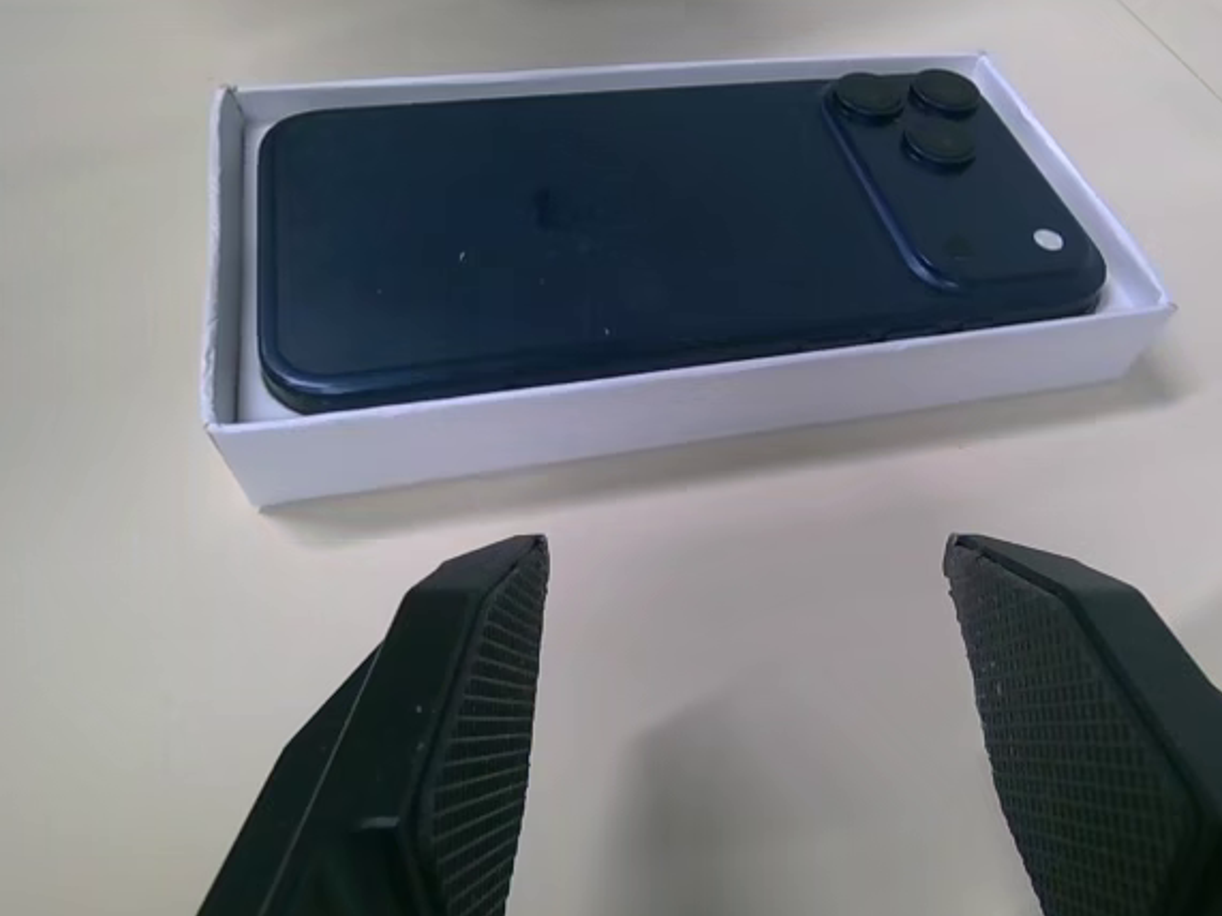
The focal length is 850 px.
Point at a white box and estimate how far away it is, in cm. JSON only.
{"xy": [283, 454], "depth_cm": 13.4}
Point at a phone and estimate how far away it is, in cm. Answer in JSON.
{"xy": [459, 249], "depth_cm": 15.5}
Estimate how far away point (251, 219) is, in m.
0.165
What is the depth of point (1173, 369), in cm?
18.4
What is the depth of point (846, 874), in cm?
11.9
